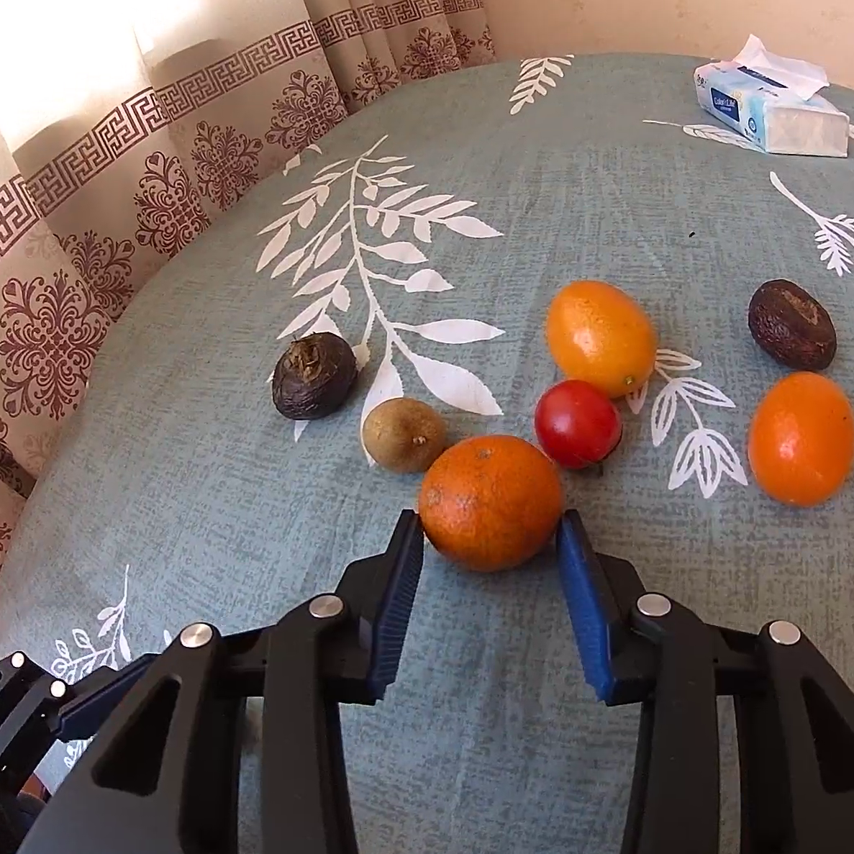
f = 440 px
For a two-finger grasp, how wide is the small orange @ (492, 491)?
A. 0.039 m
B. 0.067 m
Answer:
A. 0.039 m
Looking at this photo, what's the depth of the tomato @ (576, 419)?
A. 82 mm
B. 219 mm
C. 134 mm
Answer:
C. 134 mm
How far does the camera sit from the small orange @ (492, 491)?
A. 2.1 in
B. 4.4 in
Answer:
B. 4.4 in
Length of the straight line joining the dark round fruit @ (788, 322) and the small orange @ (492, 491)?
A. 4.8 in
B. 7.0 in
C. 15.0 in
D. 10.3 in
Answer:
A. 4.8 in
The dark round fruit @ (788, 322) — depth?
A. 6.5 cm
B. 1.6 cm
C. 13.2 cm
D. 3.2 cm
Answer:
C. 13.2 cm
